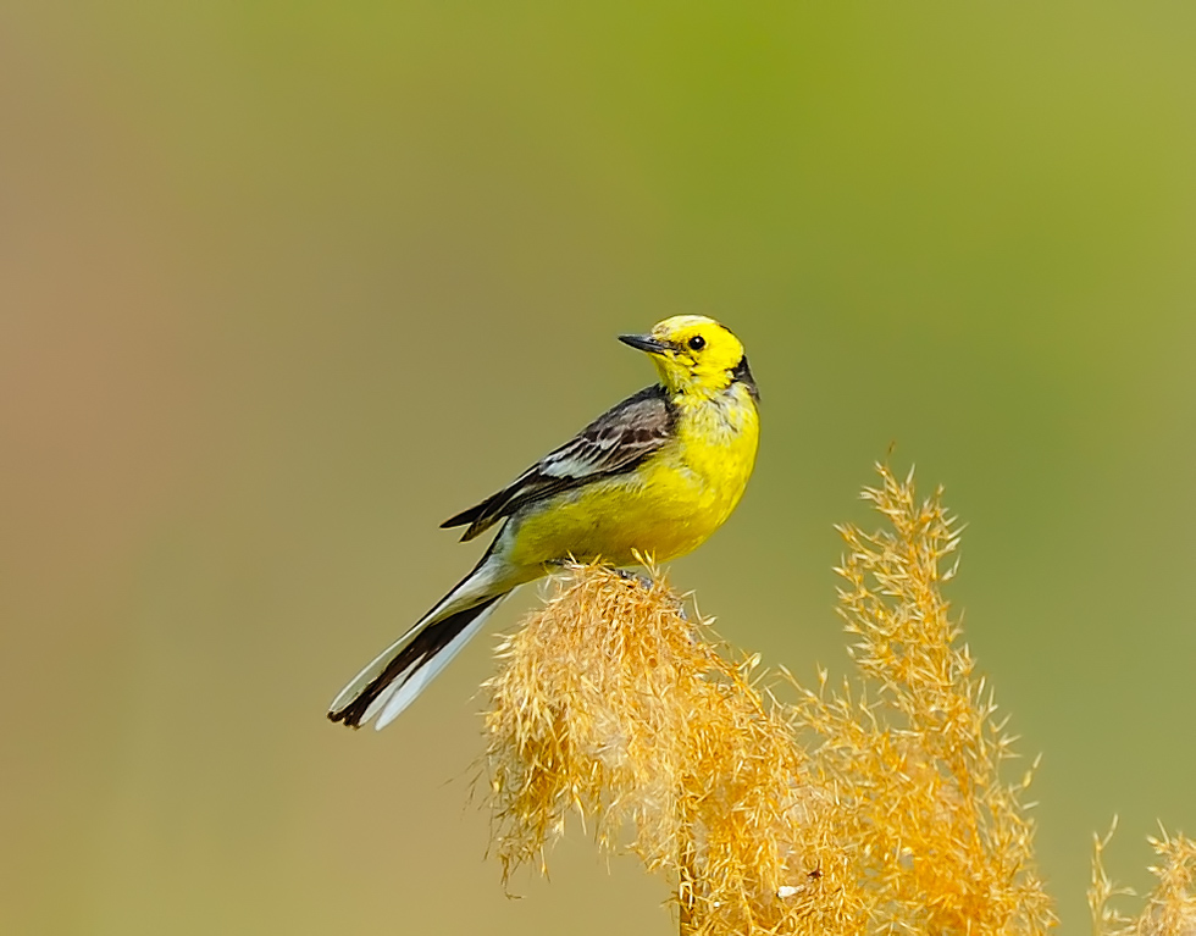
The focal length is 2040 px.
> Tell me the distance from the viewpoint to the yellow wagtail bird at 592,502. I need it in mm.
534 mm
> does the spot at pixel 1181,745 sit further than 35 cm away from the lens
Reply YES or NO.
YES
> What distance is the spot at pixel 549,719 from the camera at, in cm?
34.7 cm
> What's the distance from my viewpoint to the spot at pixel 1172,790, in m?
0.650 m
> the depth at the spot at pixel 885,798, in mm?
345 mm
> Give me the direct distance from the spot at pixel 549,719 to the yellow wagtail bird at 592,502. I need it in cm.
19.0 cm
